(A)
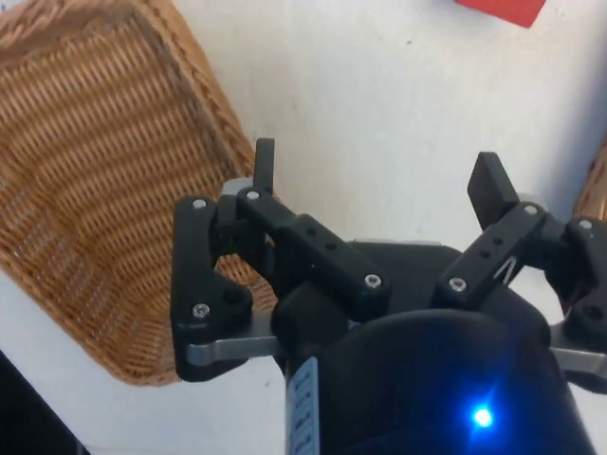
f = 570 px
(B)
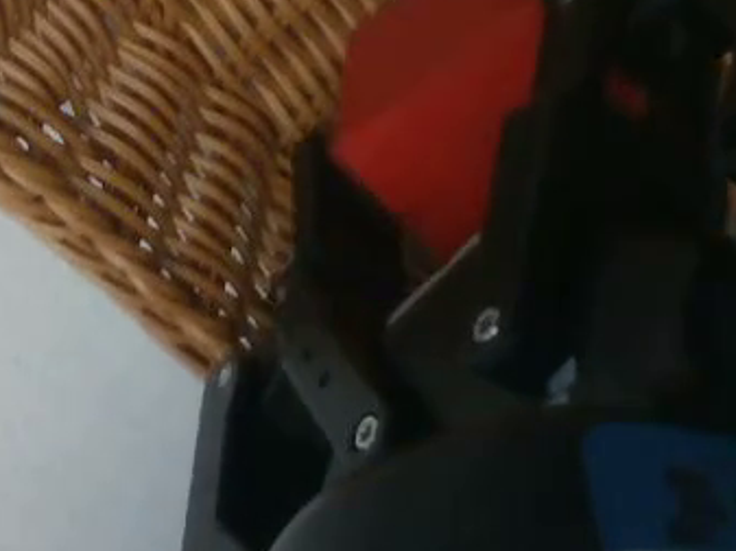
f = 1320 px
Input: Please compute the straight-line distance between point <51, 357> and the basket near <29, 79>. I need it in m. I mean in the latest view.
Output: 0.129 m
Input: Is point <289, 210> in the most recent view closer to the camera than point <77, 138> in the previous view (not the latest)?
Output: yes
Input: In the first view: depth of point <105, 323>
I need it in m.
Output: 0.475 m
